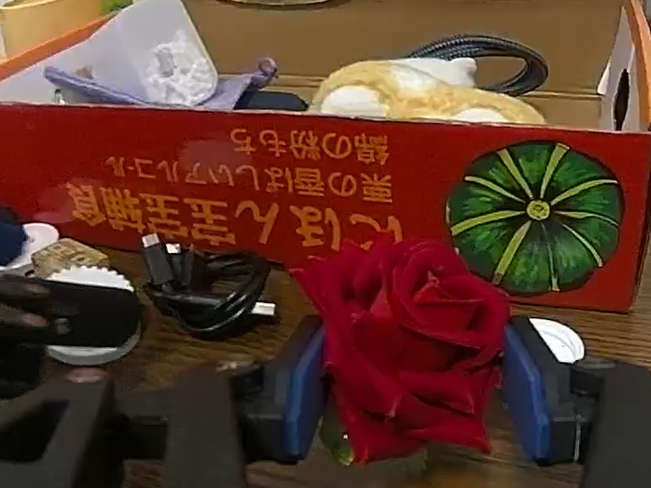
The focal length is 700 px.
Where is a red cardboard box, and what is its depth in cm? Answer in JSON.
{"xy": [547, 212], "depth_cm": 22.5}
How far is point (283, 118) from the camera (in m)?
0.232
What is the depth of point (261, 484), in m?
0.176
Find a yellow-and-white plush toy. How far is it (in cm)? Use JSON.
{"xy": [438, 90], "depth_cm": 26.4}
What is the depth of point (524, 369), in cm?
11.1
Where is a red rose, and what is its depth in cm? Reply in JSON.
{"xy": [412, 326], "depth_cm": 12.7}
